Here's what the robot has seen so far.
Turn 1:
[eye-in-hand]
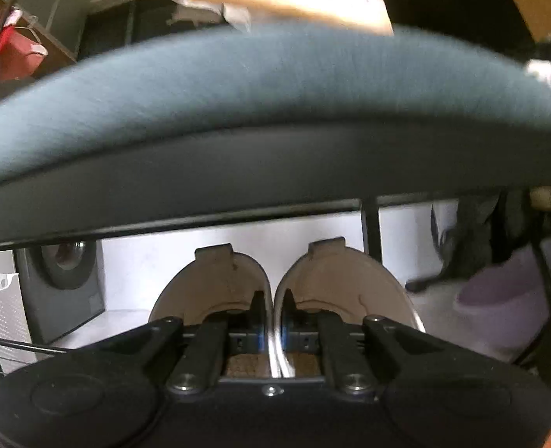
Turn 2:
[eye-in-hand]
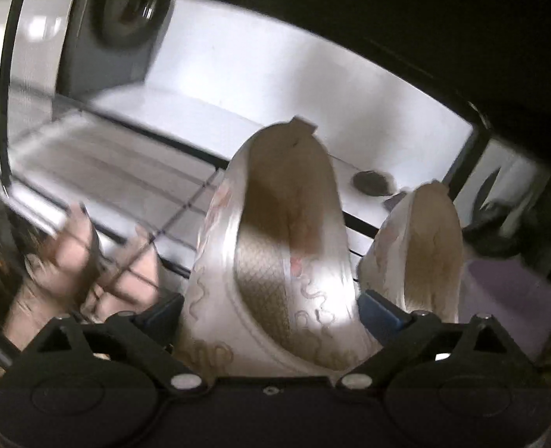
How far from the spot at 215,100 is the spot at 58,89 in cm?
79
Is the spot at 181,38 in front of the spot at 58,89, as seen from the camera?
no
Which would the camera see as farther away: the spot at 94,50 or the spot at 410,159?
spot at 410,159
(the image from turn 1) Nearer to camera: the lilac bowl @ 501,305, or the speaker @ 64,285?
lilac bowl
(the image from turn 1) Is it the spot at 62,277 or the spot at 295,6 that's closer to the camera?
spot at 295,6
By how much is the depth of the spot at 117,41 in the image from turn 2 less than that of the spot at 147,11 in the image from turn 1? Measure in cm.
71
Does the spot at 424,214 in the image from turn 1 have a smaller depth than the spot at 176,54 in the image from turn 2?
no
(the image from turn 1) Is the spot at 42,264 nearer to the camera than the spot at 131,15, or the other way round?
spot at 42,264
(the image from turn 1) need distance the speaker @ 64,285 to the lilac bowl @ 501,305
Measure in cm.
162
